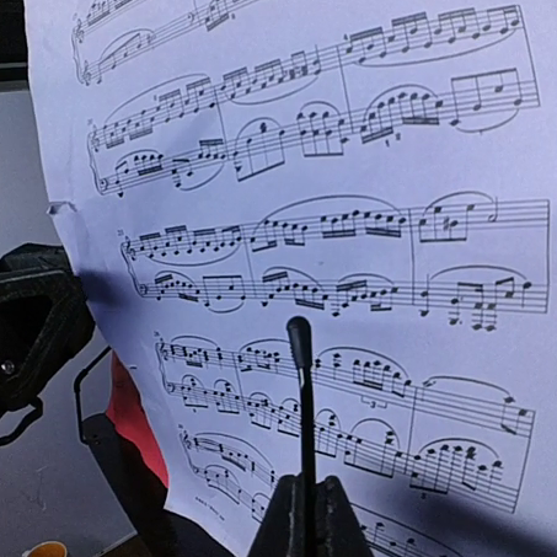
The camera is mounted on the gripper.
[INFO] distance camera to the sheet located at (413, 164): 9.0 centimeters
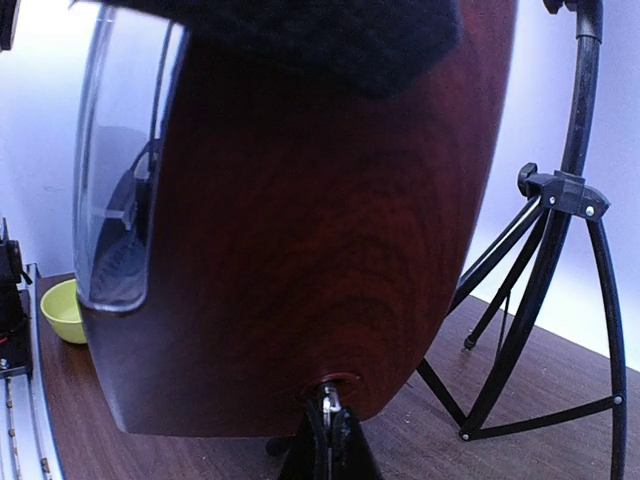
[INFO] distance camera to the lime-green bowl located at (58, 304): 34.9 centimeters
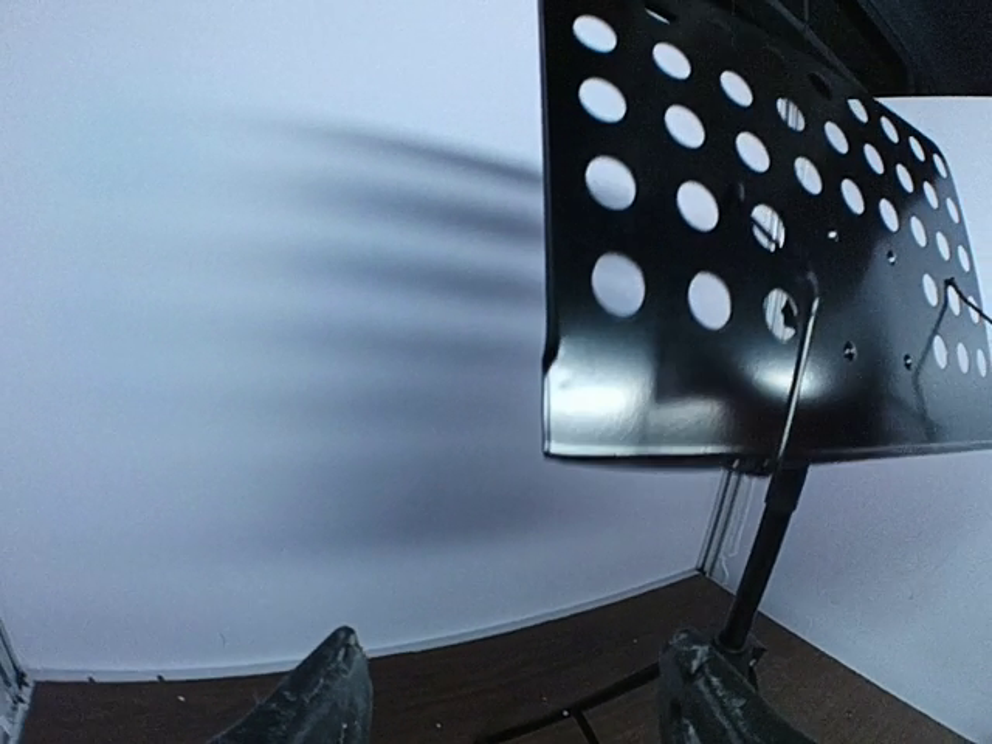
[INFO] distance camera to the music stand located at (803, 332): 21.3 centimeters
